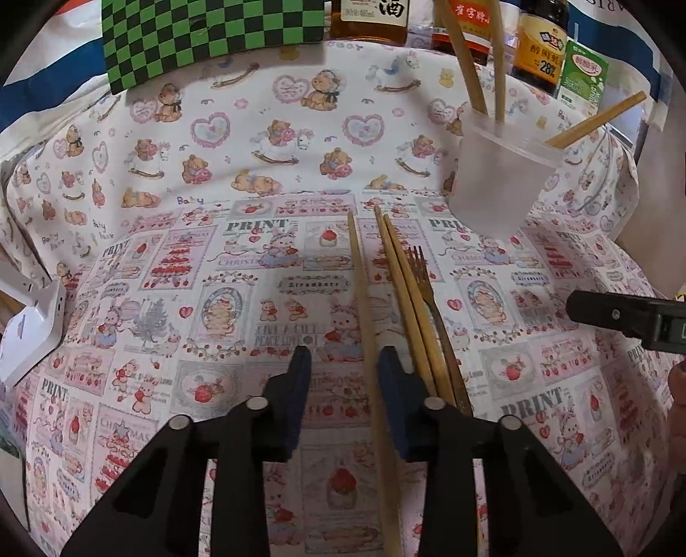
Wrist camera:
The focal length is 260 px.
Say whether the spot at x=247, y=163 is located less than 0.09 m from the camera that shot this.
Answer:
no
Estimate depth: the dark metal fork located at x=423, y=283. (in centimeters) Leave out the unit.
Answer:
16.9
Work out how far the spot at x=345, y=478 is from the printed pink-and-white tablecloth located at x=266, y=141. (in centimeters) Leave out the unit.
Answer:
24.2
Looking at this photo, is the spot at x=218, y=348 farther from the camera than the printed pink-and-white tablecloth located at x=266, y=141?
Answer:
no
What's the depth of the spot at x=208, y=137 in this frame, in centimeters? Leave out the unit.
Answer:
17.8
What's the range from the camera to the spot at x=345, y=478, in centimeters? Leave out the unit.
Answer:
9.4
